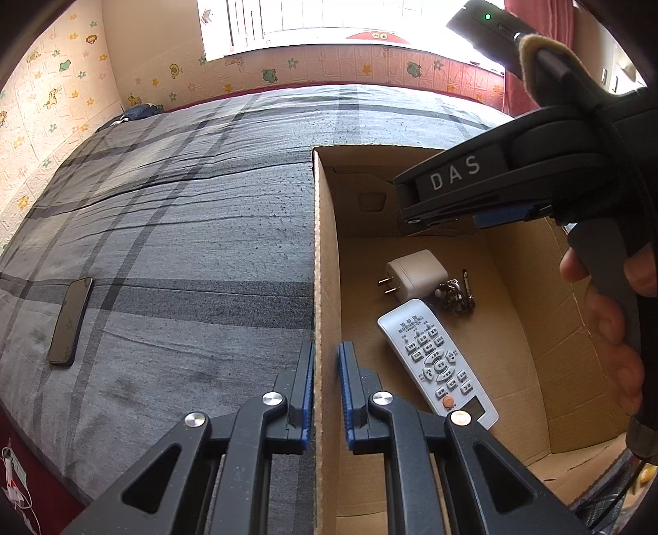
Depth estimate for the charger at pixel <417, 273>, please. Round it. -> around 22 centimetres
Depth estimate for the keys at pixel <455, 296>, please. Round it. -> around 21 centimetres
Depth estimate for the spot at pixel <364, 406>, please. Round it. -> around 8 centimetres
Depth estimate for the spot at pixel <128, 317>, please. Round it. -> around 24 centimetres
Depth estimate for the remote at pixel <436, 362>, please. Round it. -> around 18 centimetres
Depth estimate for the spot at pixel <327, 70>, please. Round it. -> around 88 centimetres
